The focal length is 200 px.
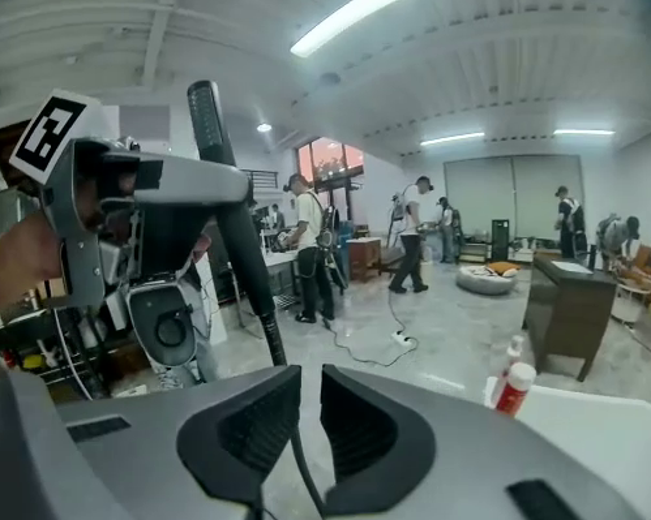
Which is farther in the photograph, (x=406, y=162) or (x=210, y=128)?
(x=406, y=162)

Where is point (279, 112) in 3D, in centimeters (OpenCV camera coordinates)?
(-64.1, -219.2, 250.5)

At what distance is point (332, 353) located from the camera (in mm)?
1634

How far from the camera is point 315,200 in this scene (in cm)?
195.0

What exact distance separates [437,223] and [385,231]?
1688 millimetres

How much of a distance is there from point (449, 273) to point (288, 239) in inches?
129.59

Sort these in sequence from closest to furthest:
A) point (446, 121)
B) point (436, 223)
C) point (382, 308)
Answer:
point (382, 308) < point (446, 121) < point (436, 223)

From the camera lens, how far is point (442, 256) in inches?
176.56

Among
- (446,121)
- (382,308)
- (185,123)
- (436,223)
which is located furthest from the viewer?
(436,223)

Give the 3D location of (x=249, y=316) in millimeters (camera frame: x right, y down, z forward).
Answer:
(-933, 692, 2264)

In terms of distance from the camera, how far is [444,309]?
7.289ft

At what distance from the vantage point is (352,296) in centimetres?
293.6

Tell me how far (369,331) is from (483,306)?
5.196 feet

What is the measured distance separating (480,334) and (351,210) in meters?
5.961

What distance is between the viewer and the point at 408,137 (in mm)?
3776

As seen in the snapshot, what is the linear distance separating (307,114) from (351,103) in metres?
0.696

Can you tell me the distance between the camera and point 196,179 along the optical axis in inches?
3.83

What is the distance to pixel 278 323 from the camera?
7.299 feet

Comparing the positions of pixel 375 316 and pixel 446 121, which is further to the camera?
pixel 446 121

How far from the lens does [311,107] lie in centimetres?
254.0

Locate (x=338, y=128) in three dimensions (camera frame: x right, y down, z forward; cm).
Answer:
(26.6, -244.8, 331.0)

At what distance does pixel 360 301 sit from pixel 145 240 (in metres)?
2.735

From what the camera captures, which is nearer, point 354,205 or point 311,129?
point 311,129
